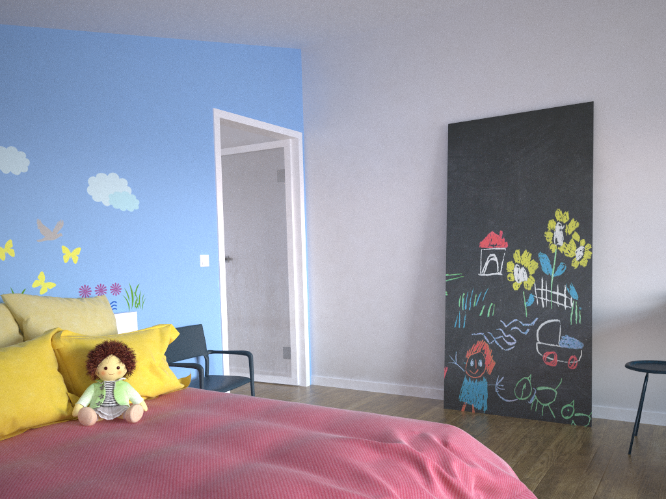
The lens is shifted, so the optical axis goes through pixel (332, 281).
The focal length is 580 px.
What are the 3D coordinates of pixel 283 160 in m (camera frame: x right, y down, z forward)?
(-0.41, -1.01, 4.82)

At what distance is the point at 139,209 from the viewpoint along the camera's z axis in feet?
11.2

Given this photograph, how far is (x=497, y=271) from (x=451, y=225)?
471 mm

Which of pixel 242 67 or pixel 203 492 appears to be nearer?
pixel 203 492

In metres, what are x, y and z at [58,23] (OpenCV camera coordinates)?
(-1.38, -1.30, 2.90)

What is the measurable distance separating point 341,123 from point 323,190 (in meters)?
0.55

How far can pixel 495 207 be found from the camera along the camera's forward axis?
12.8 ft

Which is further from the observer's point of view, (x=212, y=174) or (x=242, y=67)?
(x=242, y=67)

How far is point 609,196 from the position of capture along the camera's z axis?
361cm

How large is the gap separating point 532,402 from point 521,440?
1.56ft

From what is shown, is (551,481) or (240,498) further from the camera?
(551,481)

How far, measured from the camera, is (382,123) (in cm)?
443

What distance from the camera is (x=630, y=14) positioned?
3492mm

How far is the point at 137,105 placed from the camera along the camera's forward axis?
134 inches

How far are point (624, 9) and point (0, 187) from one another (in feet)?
12.0

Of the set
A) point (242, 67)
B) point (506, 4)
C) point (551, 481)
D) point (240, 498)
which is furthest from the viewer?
point (242, 67)

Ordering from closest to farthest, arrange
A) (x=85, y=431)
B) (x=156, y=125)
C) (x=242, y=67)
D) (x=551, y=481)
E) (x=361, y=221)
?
(x=85, y=431), (x=551, y=481), (x=156, y=125), (x=242, y=67), (x=361, y=221)

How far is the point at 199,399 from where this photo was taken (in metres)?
2.61

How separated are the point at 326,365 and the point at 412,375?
788 millimetres

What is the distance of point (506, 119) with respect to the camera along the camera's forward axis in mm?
3886

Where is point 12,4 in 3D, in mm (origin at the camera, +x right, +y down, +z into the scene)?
(-1388, -1196, 2491)

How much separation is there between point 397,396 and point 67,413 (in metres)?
2.66

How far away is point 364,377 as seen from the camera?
4.64 m
